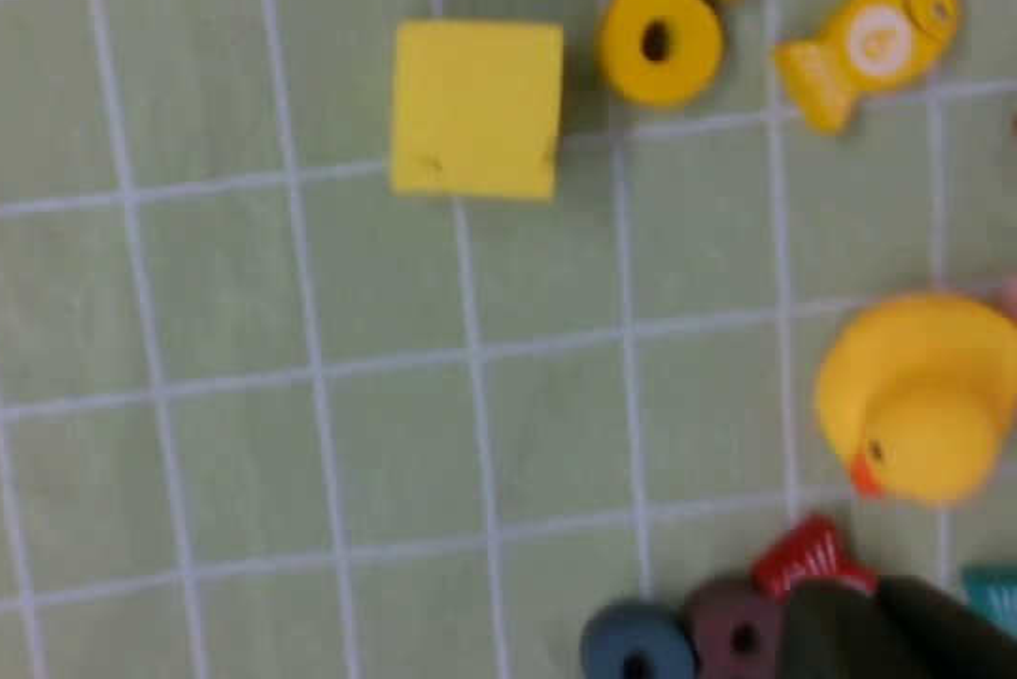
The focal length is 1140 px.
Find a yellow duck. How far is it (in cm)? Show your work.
Position in the image: (923, 400)
Endpoints: (915, 295), (915, 500)
Size in pixels = 500 - 295 = 205 px
Physical size ~ 5.1 cm
Depth = focal length * physical size / size in pixels = 1140 * 5.1 / 205 = 28.4 cm
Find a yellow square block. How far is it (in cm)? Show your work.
Position in the image: (475, 106)
Endpoints: (472, 195), (480, 21)
Size in pixels = sqrt((480 - 472)**2 + (195 - 21)**2) = 174 px
Physical size ~ 3.8 cm
Depth = focal length * physical size / size in pixels = 1140 * 3.8 / 174 = 24.9 cm
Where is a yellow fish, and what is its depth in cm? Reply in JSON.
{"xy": [870, 46], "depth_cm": 27.3}
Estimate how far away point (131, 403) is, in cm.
29.0
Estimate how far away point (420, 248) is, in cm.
28.4
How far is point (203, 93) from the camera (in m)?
0.274
